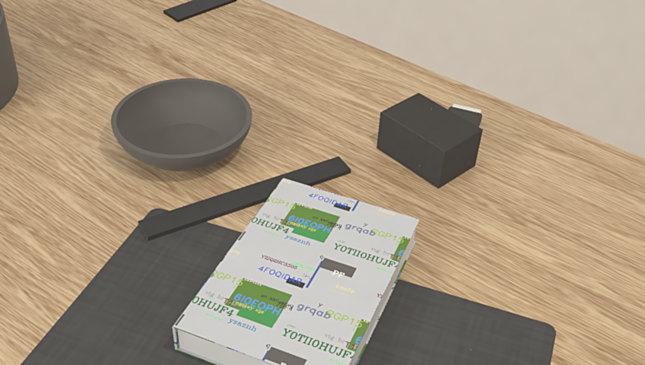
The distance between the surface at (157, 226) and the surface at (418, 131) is 237 millimeters.
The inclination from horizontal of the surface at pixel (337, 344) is 0 degrees.
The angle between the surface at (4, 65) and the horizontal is 89 degrees.
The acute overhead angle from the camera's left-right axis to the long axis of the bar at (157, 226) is 30 degrees.
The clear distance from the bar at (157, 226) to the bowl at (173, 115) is 29 millimeters.
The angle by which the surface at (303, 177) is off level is 0 degrees.
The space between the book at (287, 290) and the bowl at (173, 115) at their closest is 56 millimeters.
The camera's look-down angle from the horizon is 40 degrees.
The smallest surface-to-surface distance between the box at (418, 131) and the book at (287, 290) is 73 millimeters.
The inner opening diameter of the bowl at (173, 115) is 116 millimeters.
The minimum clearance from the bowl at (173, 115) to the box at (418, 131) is 116 millimeters.
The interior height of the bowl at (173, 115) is 33 millimeters.
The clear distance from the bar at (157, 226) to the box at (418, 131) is 41 millimeters.
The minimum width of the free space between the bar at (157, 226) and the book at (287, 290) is 5 millimeters.
